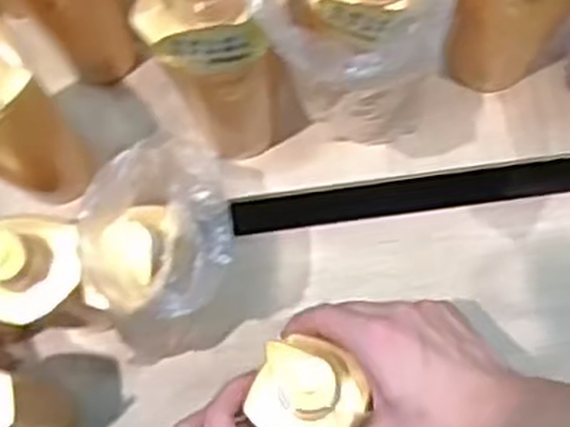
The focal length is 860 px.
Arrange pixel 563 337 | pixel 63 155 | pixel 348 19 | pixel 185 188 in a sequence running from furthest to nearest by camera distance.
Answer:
1. pixel 563 337
2. pixel 63 155
3. pixel 185 188
4. pixel 348 19

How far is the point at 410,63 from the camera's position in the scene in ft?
1.360

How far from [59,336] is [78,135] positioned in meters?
0.206

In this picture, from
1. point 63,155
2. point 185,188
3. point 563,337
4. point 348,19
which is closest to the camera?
point 348,19

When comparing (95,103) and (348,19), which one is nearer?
(348,19)

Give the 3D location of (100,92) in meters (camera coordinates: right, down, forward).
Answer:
(-0.145, -0.095, 0.686)

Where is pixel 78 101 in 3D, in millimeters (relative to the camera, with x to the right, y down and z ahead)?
(-162, -88, 680)

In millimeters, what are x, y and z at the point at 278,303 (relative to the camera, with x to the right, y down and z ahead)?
(-6, 82, 792)

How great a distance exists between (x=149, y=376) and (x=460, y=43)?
0.394 meters

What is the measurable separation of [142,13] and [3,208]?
250 millimetres

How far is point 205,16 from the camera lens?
0.484 meters

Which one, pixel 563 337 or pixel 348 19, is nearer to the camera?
pixel 348 19

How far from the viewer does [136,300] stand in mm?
535

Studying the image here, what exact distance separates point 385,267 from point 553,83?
0.212 metres

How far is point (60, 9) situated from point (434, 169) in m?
0.293

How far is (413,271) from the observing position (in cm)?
76.8

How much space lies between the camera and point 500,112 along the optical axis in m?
0.673

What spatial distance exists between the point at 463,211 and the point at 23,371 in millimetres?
422

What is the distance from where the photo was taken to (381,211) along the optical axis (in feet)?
2.211

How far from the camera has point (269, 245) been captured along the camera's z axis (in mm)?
783

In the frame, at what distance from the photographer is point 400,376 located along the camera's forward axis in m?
0.503

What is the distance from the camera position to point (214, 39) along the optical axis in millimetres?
454

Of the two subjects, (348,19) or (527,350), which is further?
(527,350)
